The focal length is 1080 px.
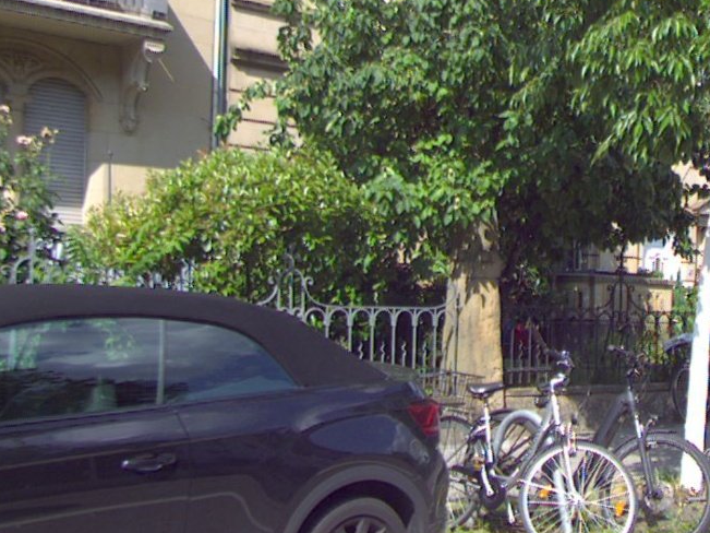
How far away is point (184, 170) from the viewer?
33.8 ft

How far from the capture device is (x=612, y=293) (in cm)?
1774

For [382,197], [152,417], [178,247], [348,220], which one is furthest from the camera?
[382,197]

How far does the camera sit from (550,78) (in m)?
8.60

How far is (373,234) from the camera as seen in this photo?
10290 mm

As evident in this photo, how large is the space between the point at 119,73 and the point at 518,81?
741 centimetres

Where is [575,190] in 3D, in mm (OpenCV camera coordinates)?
(2245, -743, 10883)

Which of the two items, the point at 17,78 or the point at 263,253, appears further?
the point at 17,78

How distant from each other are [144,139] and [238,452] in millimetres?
11357

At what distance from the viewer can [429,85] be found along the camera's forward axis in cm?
1063

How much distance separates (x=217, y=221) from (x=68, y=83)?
6.17m

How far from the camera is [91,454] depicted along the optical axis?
4.04 m

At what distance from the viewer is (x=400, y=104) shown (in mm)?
10856

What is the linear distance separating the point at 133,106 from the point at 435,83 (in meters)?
5.31

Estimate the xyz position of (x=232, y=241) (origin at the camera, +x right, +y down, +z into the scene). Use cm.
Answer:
(-103, -20, 947)

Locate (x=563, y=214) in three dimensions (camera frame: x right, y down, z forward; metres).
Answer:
(2.25, -0.54, 11.48)

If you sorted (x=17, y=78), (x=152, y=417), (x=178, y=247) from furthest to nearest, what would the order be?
(x=17, y=78)
(x=178, y=247)
(x=152, y=417)

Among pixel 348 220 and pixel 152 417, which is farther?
pixel 348 220

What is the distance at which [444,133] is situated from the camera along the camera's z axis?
11702mm

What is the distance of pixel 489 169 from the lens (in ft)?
35.3

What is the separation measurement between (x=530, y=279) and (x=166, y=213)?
848 centimetres

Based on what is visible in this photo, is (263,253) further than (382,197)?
No

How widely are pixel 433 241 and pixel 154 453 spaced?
7.40 metres
